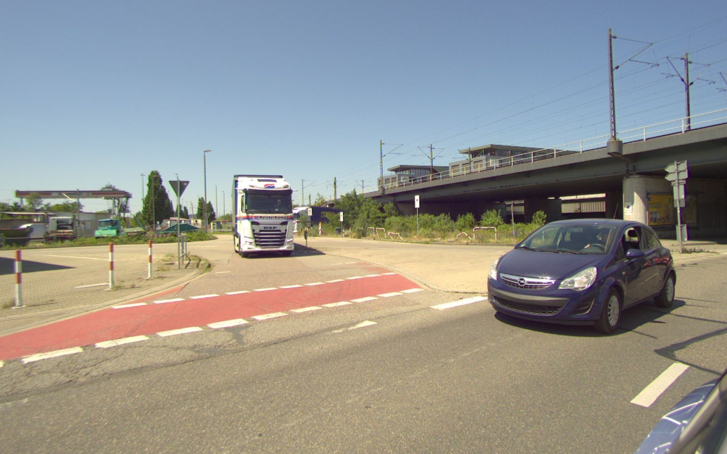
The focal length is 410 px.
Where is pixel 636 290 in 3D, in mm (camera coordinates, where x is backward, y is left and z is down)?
(-5971, -3856, 864)

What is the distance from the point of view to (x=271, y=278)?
11.0 metres

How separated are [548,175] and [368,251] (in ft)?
86.1

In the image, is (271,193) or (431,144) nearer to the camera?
(271,193)

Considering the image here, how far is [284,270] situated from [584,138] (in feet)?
99.1

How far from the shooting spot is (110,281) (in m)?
10.4

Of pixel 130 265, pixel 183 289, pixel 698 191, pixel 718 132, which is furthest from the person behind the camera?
pixel 698 191

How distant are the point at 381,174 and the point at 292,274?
5929 centimetres

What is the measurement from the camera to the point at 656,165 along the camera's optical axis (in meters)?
30.6

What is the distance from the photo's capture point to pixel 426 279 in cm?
1059

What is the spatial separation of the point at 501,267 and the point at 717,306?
4037 mm

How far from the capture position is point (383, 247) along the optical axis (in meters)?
24.9

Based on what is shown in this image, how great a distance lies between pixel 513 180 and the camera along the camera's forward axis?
145 ft

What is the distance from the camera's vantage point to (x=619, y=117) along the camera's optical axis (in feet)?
99.8

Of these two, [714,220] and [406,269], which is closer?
[406,269]

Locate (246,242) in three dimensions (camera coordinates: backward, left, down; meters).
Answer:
(-19.28, 5.59, 0.68)

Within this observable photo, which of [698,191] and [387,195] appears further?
[387,195]

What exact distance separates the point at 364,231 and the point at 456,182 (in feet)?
60.0

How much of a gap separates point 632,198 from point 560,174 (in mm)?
7771

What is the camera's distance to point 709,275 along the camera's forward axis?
10691 millimetres

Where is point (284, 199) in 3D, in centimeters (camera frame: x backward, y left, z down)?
(-2090, 408, -136)

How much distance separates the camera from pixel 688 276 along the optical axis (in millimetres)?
10523

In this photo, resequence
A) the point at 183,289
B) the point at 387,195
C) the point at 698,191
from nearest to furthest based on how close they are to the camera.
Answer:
the point at 183,289 → the point at 698,191 → the point at 387,195
